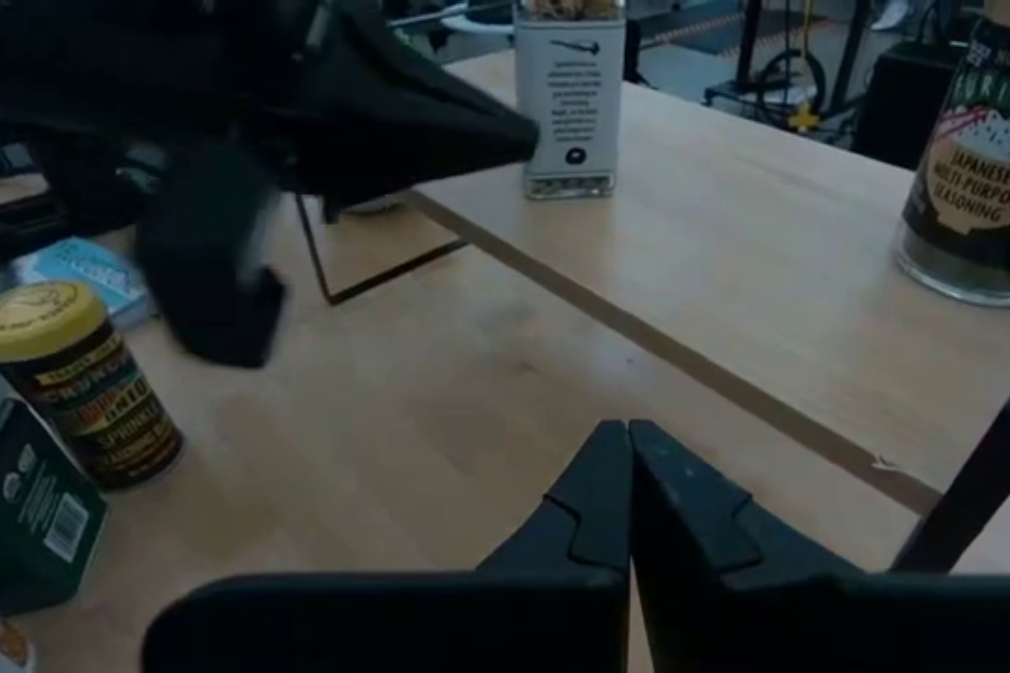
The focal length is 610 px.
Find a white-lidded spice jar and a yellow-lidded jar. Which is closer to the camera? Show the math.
White-lidded spice jar: at (571, 30), depth ≈ 23.4 cm
Yellow-lidded jar: at (38, 329), depth ≈ 26.6 cm
Depths: 23.4 < 26.6
Closer: white-lidded spice jar
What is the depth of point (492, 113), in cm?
22.6
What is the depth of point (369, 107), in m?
0.198
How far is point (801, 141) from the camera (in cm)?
34.4
